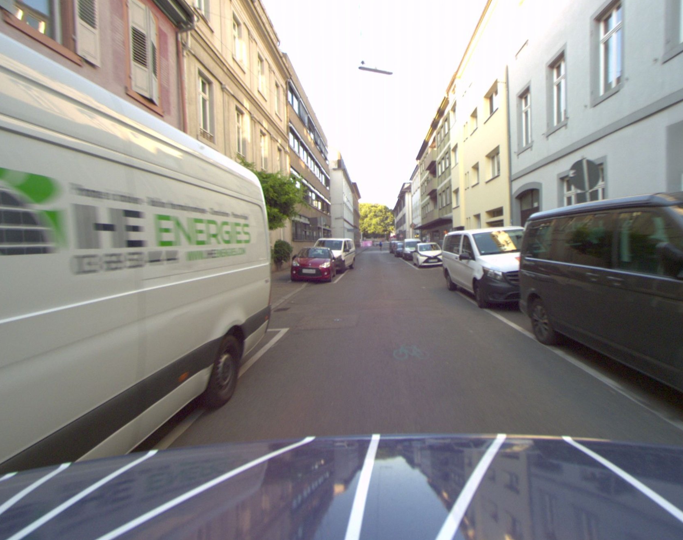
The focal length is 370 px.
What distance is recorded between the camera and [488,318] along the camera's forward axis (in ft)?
25.6

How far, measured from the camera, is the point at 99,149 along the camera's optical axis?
2282 mm

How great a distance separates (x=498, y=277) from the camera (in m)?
7.68

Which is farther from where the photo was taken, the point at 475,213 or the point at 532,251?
the point at 475,213

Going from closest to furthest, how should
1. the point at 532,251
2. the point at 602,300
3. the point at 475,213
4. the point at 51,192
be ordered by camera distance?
the point at 51,192 → the point at 602,300 → the point at 532,251 → the point at 475,213

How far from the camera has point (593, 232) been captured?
3.78 metres

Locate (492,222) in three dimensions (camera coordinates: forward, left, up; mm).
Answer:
(17908, -7677, 2406)

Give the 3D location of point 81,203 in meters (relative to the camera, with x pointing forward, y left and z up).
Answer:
(2.11, 1.37, 0.36)

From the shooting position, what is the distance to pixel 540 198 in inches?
500

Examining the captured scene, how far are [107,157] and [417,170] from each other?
172 feet

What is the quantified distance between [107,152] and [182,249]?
0.91m

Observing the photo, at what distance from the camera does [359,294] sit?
1237 cm

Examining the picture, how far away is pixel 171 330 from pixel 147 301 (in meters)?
0.35

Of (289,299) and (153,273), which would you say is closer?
(153,273)

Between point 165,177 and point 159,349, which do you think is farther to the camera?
point 165,177

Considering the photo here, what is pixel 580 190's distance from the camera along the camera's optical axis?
21.0 feet

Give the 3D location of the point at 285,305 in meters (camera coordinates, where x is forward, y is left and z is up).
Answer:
(11.30, 1.58, -1.02)

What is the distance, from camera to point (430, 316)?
325 inches

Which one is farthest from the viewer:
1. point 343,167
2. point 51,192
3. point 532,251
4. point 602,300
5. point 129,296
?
point 343,167

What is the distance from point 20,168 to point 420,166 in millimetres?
49199

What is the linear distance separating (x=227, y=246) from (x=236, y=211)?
50 centimetres

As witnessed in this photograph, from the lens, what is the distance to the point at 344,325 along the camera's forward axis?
310 inches

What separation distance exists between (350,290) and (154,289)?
35.9ft
